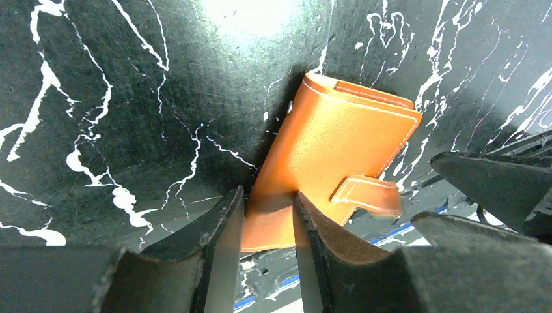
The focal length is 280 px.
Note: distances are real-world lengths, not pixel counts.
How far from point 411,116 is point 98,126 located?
135 millimetres

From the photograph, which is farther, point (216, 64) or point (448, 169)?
point (448, 169)

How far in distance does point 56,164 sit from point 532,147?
1.460 feet

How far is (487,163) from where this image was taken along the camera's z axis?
0.506ft

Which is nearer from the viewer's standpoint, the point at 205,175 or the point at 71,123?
the point at 71,123

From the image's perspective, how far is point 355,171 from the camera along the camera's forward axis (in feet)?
0.493

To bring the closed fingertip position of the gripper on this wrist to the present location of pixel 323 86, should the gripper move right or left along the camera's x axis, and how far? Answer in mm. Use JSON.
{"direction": "right", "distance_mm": 23}

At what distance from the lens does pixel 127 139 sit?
103 mm

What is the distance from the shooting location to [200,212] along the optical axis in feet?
0.482

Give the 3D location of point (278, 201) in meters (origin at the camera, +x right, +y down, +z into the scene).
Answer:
(0.004, 0.021, 0.145)

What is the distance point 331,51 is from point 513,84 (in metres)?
0.179

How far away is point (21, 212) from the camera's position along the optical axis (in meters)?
0.104

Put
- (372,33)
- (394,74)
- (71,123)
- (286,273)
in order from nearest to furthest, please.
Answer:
(71,123) → (372,33) → (394,74) → (286,273)

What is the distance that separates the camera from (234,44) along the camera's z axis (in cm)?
9.8

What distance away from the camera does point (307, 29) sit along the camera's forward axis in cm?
10.7

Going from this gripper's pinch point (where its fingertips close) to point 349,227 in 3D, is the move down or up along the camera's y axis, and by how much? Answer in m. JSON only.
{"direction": "down", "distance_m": 0.042}

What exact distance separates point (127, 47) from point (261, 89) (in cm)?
5.0

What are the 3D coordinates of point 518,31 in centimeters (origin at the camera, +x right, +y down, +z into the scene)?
(14.9, -7.7, 16.7)

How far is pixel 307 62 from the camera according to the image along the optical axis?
4.57 inches

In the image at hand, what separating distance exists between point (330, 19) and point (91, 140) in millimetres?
98

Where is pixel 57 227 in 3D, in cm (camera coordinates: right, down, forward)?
(-8.8, 2.8, 11.5)

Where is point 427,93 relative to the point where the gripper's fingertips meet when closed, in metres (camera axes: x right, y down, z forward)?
(0.096, -0.057, 0.017)

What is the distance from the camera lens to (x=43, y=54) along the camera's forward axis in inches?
3.02

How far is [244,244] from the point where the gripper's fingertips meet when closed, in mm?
36

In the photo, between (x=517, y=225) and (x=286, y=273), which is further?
(x=286, y=273)

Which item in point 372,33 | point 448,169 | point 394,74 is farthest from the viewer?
point 448,169

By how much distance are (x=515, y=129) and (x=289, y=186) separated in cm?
26.2
